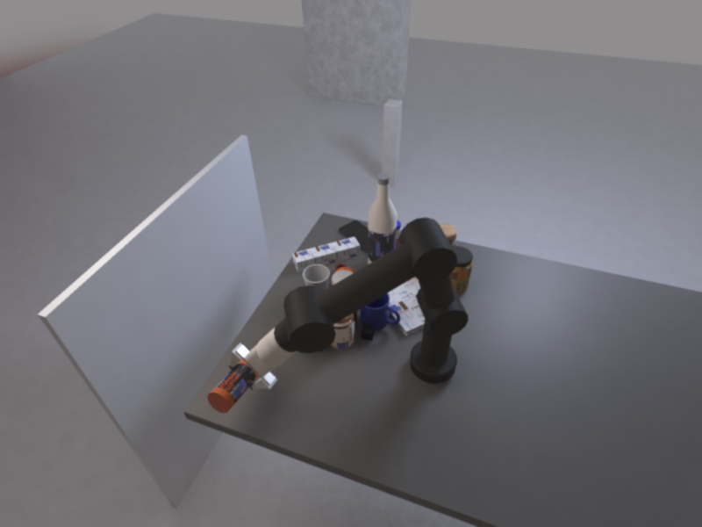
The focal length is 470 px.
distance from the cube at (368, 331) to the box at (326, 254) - 0.3 m
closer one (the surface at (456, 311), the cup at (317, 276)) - The surface at (456, 311)
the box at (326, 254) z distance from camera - 1.4 m
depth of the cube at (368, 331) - 1.2 m
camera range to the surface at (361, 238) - 1.5 m
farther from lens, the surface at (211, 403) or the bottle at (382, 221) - The bottle at (382, 221)
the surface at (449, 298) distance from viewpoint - 0.9 m
